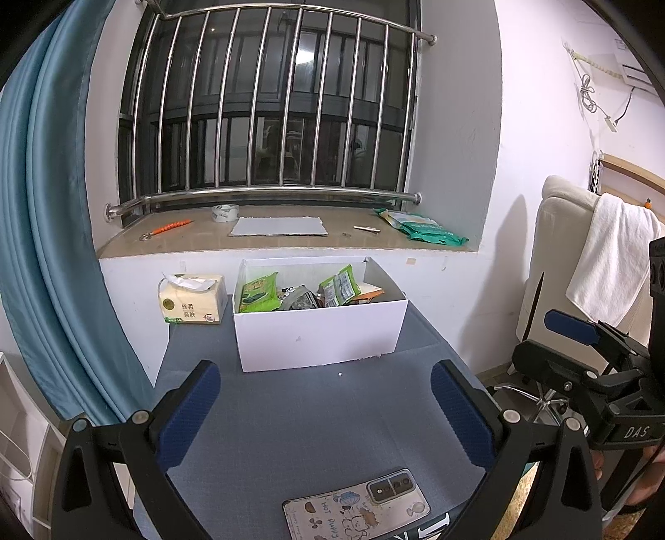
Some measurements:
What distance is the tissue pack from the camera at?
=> 46.1 cm, roughly.
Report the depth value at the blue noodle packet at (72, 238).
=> No blue noodle packet in view, so I can't say.
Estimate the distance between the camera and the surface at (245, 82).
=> It's roughly 72.2 cm from the lens.
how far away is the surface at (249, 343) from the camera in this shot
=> It's about 37.1 cm away.
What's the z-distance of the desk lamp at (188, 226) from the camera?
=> This photo doesn't show any desk lamp.
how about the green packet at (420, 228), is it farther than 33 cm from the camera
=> Yes
